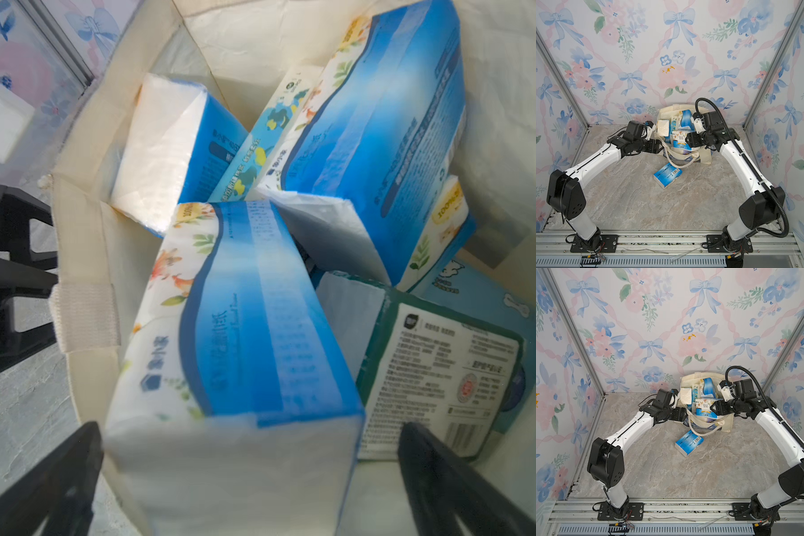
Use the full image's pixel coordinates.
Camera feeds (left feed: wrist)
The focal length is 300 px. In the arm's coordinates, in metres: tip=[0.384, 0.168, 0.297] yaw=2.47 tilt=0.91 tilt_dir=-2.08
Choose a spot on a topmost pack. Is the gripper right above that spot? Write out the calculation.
Topmost pack: at (232, 325)
Where the gripper would land: (258, 439)
Gap right in the picture ≈ -0.005 m
Gap up in the picture ≈ 0.030 m
Picture right, in the arm's axes = (cos(yaw), sin(yaw)) = (cos(2.47), sin(2.47)) = (-0.783, 0.622)
Picture up, in the arm's axes = (-sin(yaw), cos(yaw)) = (-0.622, -0.783)
Move = gap right * picture right + gap up * picture up = -0.005 * (-0.783, 0.622) + 0.030 * (-0.622, -0.783) = (-0.015, -0.027) m
Goal = tip + move = (0.384, 0.168) + (-0.015, -0.027) = (0.369, 0.141) m
Distance to move = sqrt((-0.015)^2 + (-0.027)^2) = 0.031 m
Lined up (within 0.02 m)? 0.031 >= 0.02, so no
